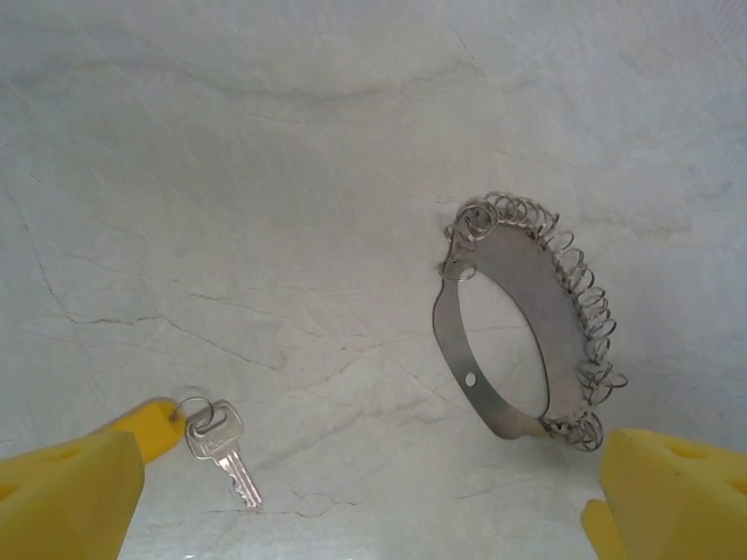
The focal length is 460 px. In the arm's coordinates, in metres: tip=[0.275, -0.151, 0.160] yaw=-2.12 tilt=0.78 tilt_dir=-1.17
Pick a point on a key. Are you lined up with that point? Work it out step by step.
Key: pixel (221, 450)
Where the gripper would land if lowered vertically: (218, 397)
Gap right in the picture ~ 0.002 m
Gap up in the picture ~ -0.025 m
Picture right, in the arm's axes = (cos(yaw), sin(yaw)) = (cos(-2.12), sin(-2.12)) = (-0.522, -0.853)
Picture up, in the arm's axes = (-sin(yaw), cos(yaw)) = (0.853, -0.522)
Move = gap right * picture right + gap up * picture up = 0.002 * (-0.522, -0.853) + (-0.025) * (0.853, -0.522) = (-0.022, 0.011) m
New position = tip + move = (0.275, -0.151) + (-0.022, 0.011) = (0.253, -0.140) m
Length of the move = sqrt((-0.022)**2 + 0.011**2) = 0.025 m
Lined up (within 0.02 m)? 0.025 >= 0.02, so no
